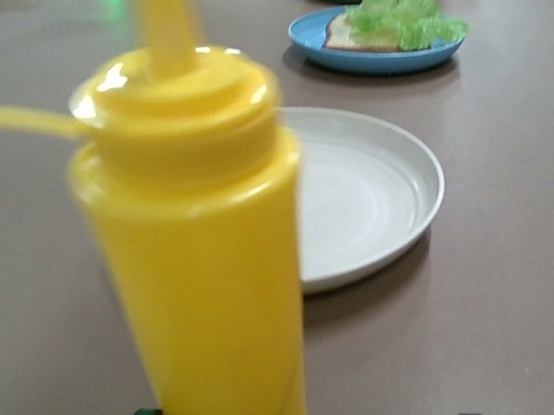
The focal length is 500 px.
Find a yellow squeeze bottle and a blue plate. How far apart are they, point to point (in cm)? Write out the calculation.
Yellow squeeze bottle: at (182, 177), depth ≈ 9.0 cm
Blue plate: at (309, 30), depth ≈ 57.4 cm
Gap in the image plane ≈ 23.0 cm
Depth gap = 57.4 − 9.0 = 48.4 cm
Distance = √(gap in the image plane² + depth gap²) = √(23.0² + 48.4²) = 53.6 cm
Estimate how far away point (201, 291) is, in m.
0.104
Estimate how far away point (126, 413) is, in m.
0.208
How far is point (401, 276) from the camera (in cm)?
27.4
